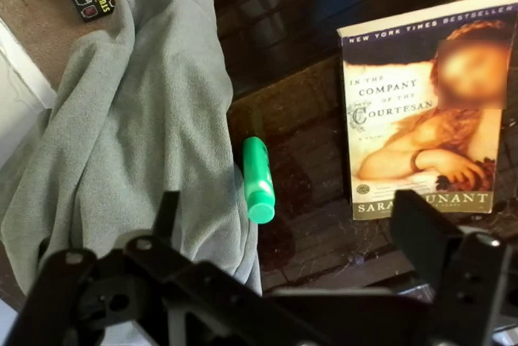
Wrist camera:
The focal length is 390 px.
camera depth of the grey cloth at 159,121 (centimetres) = 37.7
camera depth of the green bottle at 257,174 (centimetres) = 34.2
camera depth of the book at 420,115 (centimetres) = 34.9
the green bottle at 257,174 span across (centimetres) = 2.5
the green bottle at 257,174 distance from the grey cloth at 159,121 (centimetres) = 10.9
